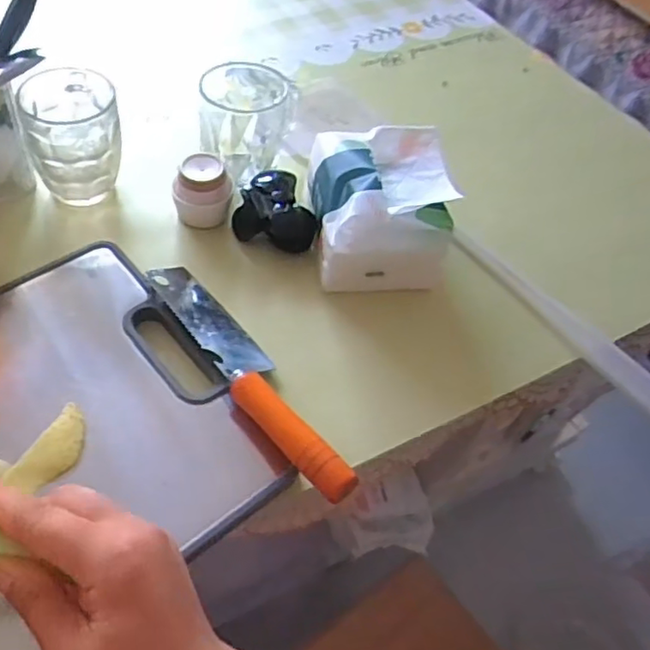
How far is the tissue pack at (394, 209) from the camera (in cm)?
50.2
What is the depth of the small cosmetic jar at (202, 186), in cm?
52.0
